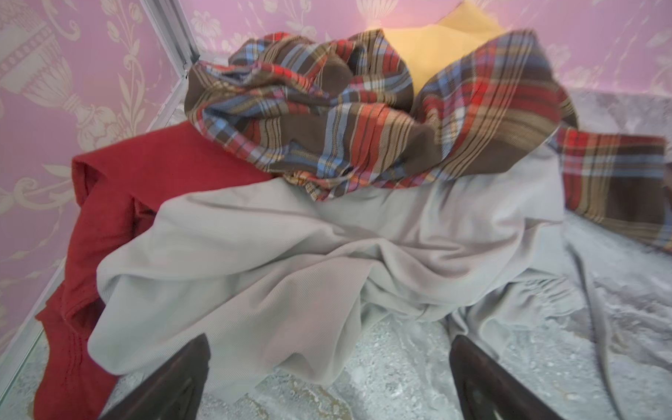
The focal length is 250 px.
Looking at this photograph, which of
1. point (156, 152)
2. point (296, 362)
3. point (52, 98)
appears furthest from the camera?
point (52, 98)

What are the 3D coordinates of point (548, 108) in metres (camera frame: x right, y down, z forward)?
(0.154, -0.069, 0.184)

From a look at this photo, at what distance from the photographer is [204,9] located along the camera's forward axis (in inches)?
15.29

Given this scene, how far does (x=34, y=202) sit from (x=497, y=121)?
0.455 m

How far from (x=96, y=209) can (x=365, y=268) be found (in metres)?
0.208

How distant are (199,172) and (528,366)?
320 millimetres

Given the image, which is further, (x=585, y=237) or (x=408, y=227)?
(x=585, y=237)

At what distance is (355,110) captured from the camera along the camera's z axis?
21.6cm

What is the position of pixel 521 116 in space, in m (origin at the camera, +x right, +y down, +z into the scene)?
(0.140, -0.066, 0.191)

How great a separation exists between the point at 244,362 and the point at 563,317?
0.284m

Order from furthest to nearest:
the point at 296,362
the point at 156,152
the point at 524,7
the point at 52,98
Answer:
the point at 524,7, the point at 52,98, the point at 156,152, the point at 296,362

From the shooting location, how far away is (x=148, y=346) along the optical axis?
0.568ft

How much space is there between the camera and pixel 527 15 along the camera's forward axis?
0.351m

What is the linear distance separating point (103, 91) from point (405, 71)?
0.381 metres

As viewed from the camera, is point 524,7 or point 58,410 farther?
point 524,7

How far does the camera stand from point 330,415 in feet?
0.642

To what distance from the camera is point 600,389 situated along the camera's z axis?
214 mm

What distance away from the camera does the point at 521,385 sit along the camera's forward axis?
0.070 m

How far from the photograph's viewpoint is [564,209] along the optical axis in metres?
0.293

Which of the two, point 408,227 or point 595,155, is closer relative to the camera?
point 408,227

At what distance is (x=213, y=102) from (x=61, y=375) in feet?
0.750

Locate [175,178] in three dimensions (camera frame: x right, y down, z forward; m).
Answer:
(-0.135, -0.025, 0.205)

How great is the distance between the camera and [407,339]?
0.224 metres
